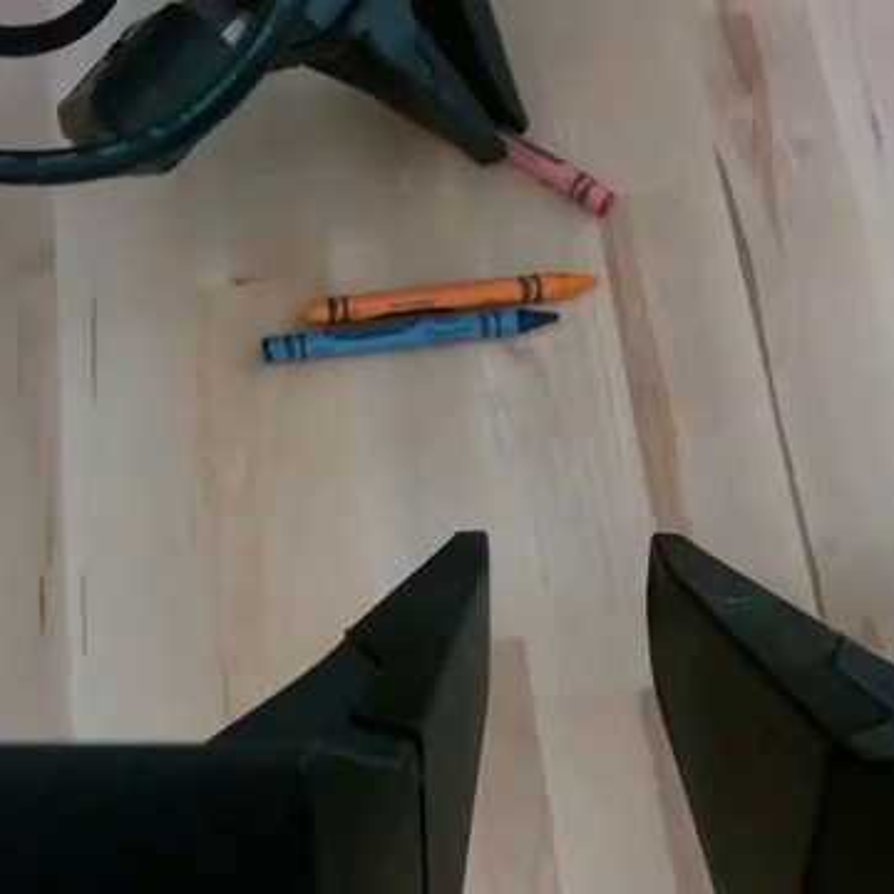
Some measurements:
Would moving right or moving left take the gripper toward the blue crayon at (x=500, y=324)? left
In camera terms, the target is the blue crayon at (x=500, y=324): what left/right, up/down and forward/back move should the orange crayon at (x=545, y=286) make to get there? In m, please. left 0.014, down 0.012, back 0.002
